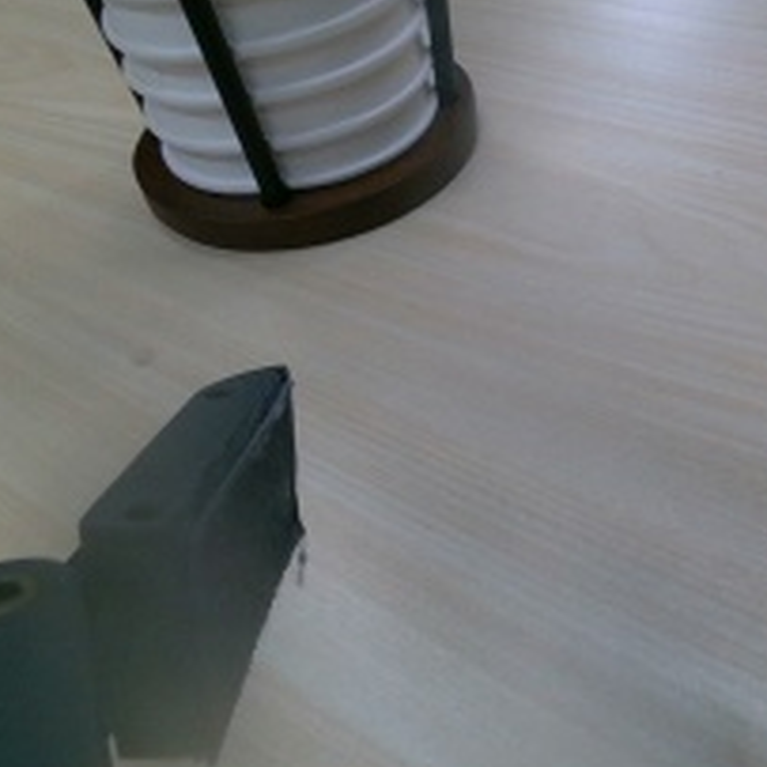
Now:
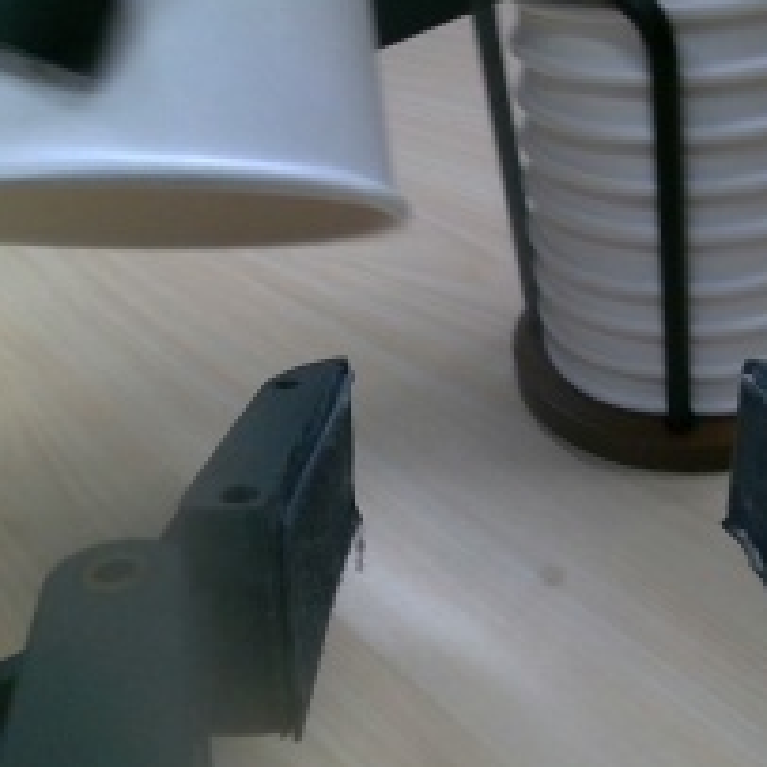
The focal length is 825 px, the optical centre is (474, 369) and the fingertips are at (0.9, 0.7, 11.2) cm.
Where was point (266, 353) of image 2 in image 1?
out of view
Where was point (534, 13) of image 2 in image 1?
out of view
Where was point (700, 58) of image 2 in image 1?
out of view
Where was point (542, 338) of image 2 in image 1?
[160, 144]
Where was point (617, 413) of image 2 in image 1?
[218, 199]
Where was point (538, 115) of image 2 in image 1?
out of view
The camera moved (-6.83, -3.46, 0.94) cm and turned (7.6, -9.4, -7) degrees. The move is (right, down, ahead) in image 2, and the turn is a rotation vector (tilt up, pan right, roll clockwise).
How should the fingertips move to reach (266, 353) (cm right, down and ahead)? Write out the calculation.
Match in image 1: out of view, so can't triangulate
Depth by eye ≈ 30.4 cm
Right of the camera = (x - centre x) · depth / focal length = (266 - 474) · 30.4 / 825 = -7.7 cm
Down from the camera = (y - centre y) · depth / focal length = (353 - 369) · 30.4 / 825 = -0.6 cm
Offset = (right, down, depth) - fingertips = (-7.7, -0.6, 30.4) - (0.9, 0.7, 11.2) = (-8.6, -1.3, 19.2) cm
Is that point where the fingertips would close? no
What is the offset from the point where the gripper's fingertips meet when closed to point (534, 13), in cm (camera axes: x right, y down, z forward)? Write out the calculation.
Match in image 1: out of view, so can't triangulate
Depth by eye ≈ 18.6 cm
Right of the camera = (x - centre x) · depth / focal length = (534 - 474) · 18.6 / 825 = 1.4 cm
Down from the camera = (y - centre y) · depth / focal length = (13 - 369) · 18.6 / 825 = -8.0 cm
Offset = (right, down, depth) - fingertips = (1.4, -8.0, 18.6) - (0.9, 0.7, 11.2) = (0.5, -8.7, 7.4) cm
Is that point where the fingertips would close? no
